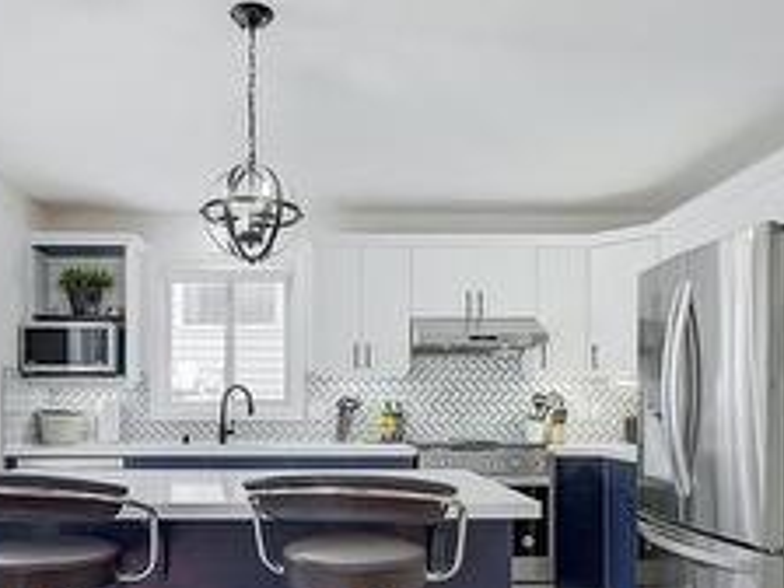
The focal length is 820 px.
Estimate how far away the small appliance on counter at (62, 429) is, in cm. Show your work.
Edge pixels: (32, 426), (92, 426)
True span ≈ 37.4 cm
Span in pixels = 92 - 32 = 60 px
Depth = focal length × true span / span in pixels = 820 × 37.4 / 60 = 511.1 cm
